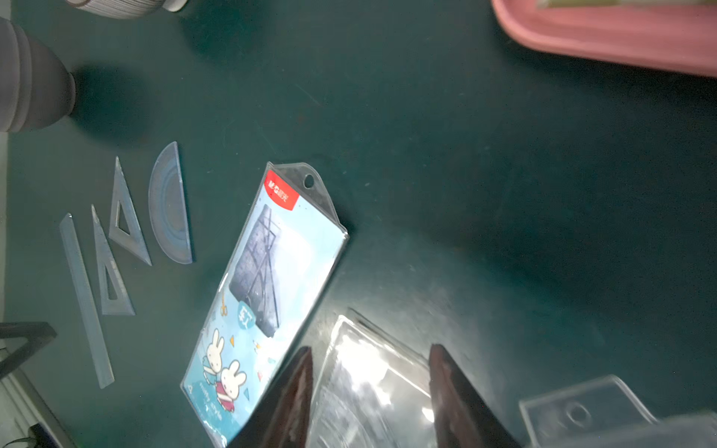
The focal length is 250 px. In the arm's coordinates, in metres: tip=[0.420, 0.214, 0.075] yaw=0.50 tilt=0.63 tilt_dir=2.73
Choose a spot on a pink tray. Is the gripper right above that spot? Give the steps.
Pink tray: at (641, 39)
Spot straight below the gripper: (409, 313)
Gap right in the image ≈ 0.097 m
Gap up in the image ≈ 0.118 m
Image right, in the arm's axes = (cos(yaw), sin(yaw)) = (cos(0.50), sin(0.50)) = (0.878, 0.479)
Image up, in the arm's axes = (-sin(yaw), cos(yaw)) = (-0.479, 0.878)
Move = gap right · image right + gap up · image up = 0.097 · (0.878, 0.479) + 0.118 · (-0.479, 0.878) = (0.029, 0.150) m
Goal = tip + move = (0.420, 0.214) + (0.029, 0.150) = (0.449, 0.364) m
Length of the move = √(0.029² + 0.150²) = 0.153 m
Lined up (within 0.02 m)? 0.153 ≥ 0.02, so no
